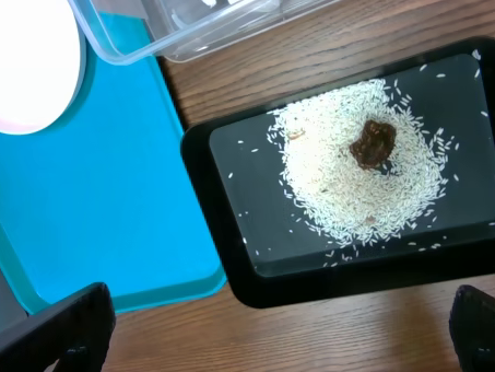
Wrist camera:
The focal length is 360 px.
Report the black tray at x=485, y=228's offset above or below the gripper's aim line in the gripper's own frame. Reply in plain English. Move 10.5 centimetres down.
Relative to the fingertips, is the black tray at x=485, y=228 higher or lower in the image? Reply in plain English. The black tray at x=485, y=228 is higher in the image.
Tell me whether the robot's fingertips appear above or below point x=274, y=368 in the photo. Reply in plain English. The robot's fingertips appear above point x=274, y=368 in the photo.
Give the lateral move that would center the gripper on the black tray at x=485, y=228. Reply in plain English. Around 18.4 centimetres right.
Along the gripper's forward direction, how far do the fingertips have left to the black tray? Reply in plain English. Close to 19.8 centimetres.
